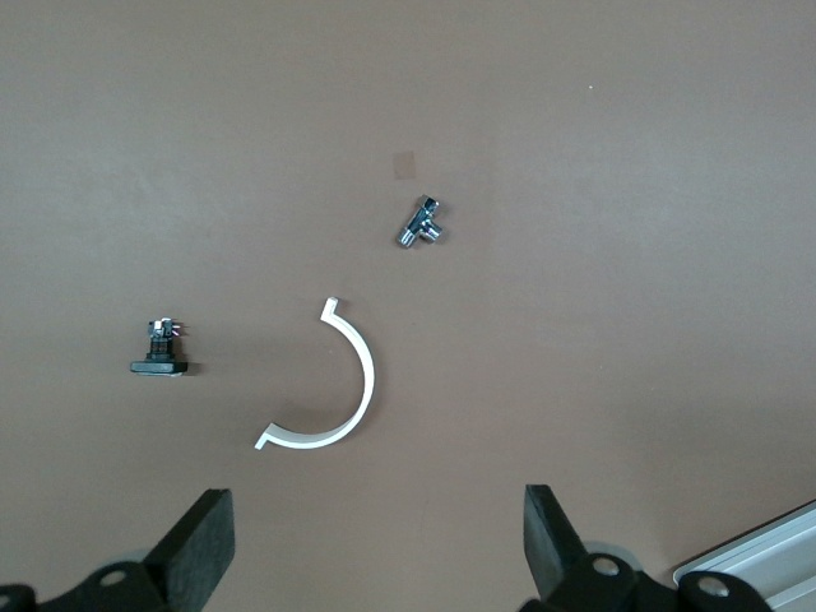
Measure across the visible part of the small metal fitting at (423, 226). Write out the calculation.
Actual size ≈ 3.3 cm
Edge pixels: (412, 218), (437, 236)
Size in the image = √((437 − 412)² + (236 − 218)²) = 31 px
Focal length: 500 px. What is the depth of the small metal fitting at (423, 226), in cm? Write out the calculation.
Distance = focal length × actual size ÷ size in the image = 500 × 3.3 ÷ 31 = 53.2 cm
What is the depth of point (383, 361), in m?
0.566
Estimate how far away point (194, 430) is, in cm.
58.5
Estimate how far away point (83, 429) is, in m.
0.591
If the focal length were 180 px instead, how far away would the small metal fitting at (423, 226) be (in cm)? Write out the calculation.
Distance = focal length × actual size ÷ size in the image = 180 × 3.3 ÷ 31 = 19.2 cm
